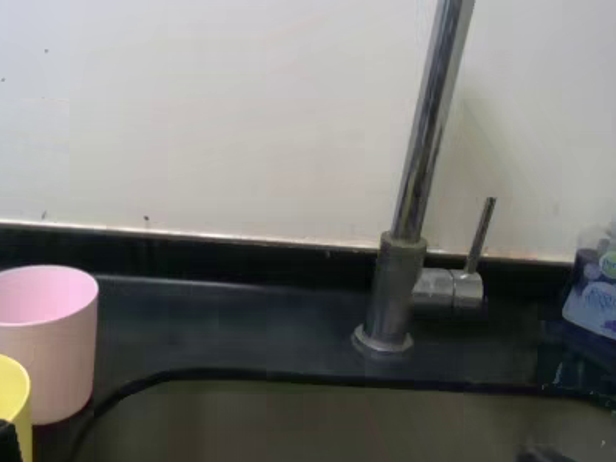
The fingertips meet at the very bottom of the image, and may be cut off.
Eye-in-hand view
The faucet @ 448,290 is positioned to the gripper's right.
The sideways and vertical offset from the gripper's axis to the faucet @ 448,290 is 14 cm right and 12 cm down.
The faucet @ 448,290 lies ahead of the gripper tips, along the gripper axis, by 29 cm.
